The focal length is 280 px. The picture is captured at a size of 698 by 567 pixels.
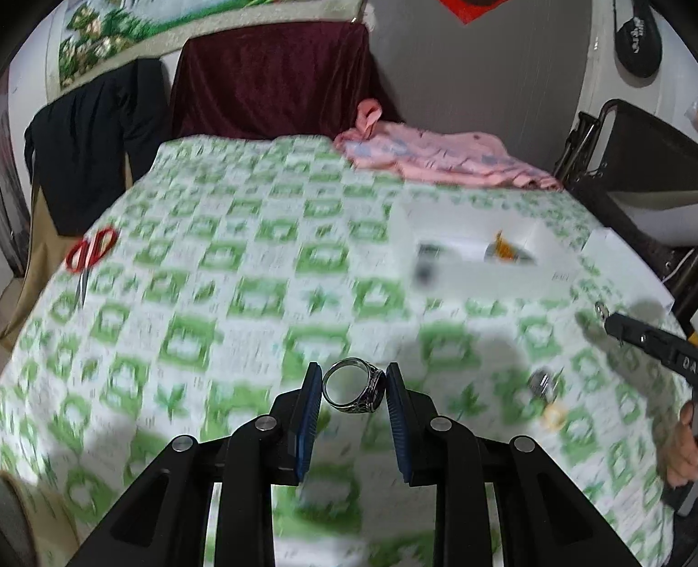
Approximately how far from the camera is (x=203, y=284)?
215 mm

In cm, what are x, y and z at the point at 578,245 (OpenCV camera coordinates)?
(36.8, -6.9, 33.6)

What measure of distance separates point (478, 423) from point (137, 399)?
222 mm

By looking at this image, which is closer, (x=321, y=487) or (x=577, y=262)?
(x=321, y=487)

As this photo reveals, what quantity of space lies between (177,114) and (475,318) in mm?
700

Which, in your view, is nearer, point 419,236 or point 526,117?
point 419,236

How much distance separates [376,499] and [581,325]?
0.256 m

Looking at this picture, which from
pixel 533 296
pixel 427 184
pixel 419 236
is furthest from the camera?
pixel 427 184

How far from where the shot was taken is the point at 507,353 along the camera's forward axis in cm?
18.6

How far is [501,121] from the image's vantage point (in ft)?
2.240

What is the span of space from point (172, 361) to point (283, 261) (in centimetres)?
12.7

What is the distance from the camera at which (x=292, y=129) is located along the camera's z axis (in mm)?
527

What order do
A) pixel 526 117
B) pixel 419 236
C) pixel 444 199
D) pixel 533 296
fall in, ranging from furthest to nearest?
1. pixel 526 117
2. pixel 444 199
3. pixel 419 236
4. pixel 533 296

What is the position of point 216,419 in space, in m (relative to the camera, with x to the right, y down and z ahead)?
(-0.078, 0.078, 0.136)

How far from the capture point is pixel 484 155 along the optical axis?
0.551 metres

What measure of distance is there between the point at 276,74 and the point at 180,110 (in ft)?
0.768

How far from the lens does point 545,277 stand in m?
0.212

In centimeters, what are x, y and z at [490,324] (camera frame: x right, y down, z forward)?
(11.5, 3.2, 20.7)

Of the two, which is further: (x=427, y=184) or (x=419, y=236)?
(x=427, y=184)

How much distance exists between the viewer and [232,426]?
0.135 m

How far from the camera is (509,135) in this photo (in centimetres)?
71.0

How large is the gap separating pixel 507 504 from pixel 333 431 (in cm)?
11.2

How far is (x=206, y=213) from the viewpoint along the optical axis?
0.302 metres
